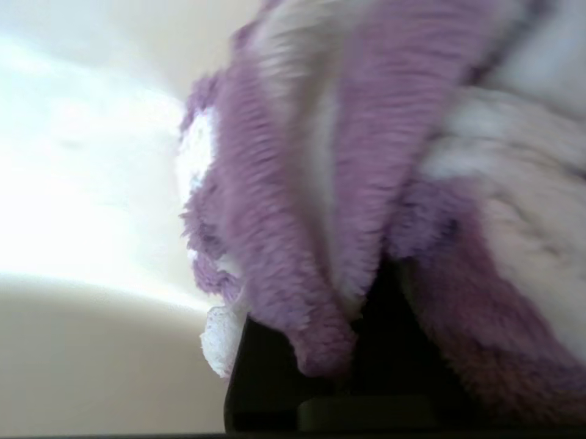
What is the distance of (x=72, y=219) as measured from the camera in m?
0.169

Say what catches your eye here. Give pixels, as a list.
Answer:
- towel [383,153]

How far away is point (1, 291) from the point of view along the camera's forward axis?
0.179 metres

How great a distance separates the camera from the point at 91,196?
164mm

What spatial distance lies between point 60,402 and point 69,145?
11.1 cm

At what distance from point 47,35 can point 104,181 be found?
0.056 meters

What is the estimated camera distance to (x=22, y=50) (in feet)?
0.436

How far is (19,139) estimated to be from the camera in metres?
0.150

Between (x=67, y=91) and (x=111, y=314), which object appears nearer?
(x=67, y=91)

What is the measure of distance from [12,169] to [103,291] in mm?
67

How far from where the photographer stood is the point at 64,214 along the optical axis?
0.168 m

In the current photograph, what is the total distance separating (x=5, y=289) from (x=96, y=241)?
5.2 cm

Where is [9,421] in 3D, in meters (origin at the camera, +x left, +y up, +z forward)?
(0.120, -0.085, 0.161)

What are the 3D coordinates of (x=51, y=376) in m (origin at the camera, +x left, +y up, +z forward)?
(0.108, -0.070, 0.171)

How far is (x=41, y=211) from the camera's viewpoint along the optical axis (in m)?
0.167

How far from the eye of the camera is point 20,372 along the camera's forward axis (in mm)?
170
